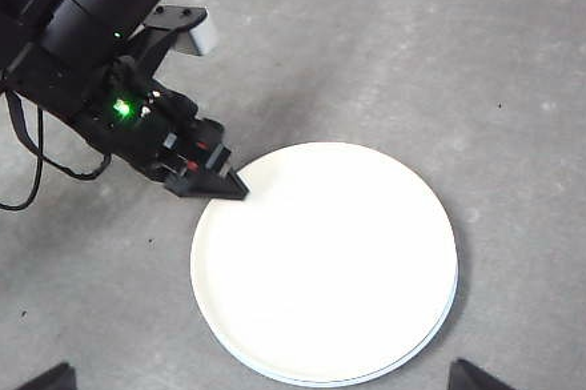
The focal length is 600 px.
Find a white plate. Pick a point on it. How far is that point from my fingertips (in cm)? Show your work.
Where the fingertips would meet: at (267, 380), depth ≈ 12.3 cm
White plate: at (324, 274), depth ≈ 48.0 cm
Forward = object depth − fingertip depth = 48.0 − 12.3 = 35.7 cm
Right of the fingertips ≈ 4.9 cm
Down from the fingertips ≈ 0.1 cm
Distance = √(forward² + right² + down²) = √(35.7² + 4.9² + 0.1²) = 36.0 cm
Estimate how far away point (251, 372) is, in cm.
45.0
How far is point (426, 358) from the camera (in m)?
0.433
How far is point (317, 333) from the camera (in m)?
0.453
